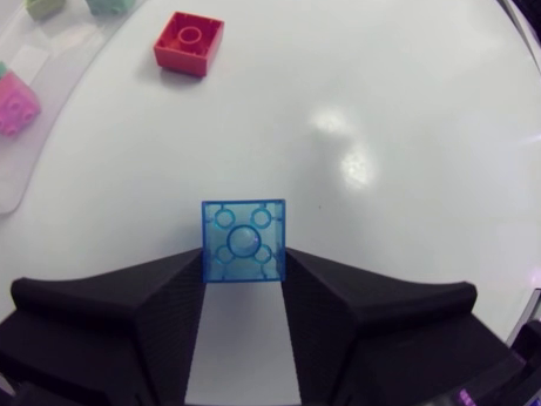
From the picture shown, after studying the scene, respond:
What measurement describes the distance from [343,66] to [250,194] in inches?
4.46

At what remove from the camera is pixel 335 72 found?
0.536ft

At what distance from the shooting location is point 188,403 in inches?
4.81

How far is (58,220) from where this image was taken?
115 millimetres

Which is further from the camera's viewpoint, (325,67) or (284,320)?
(325,67)

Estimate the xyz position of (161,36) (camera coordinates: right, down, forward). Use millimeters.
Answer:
(-58, -91, 116)

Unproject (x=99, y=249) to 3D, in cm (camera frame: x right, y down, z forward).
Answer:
(-9.1, 2.7, 12.0)

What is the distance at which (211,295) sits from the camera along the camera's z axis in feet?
0.435

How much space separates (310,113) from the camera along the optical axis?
15.5cm

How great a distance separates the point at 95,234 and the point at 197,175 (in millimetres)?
66

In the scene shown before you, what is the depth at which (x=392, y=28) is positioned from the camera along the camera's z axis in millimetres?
186

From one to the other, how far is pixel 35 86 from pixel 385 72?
0.257m

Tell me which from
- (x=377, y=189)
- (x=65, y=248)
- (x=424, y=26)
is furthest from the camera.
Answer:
(x=424, y=26)

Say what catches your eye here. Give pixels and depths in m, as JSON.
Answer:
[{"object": "red brick", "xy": [189, 45], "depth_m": 0.123}, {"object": "translucent blue brick", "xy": [244, 241], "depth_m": 0.104}]

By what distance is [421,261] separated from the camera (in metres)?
0.166

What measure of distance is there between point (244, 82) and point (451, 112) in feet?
0.612

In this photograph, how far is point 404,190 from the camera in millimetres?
167
